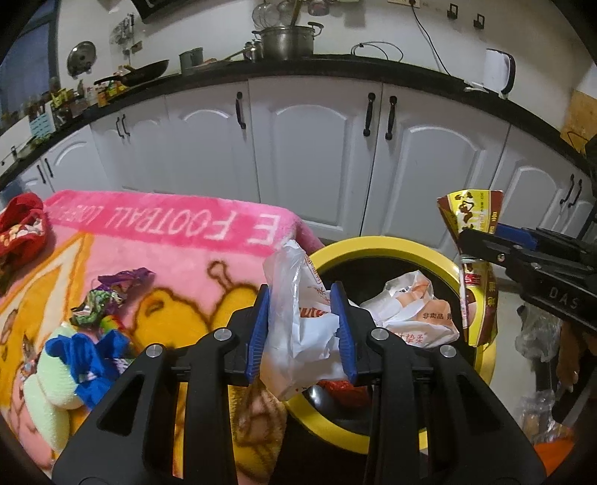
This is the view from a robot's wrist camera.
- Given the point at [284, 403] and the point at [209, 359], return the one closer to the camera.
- The point at [209, 359]
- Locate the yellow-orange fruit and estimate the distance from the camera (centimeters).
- No yellow-orange fruit visible
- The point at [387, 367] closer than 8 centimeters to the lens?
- Yes
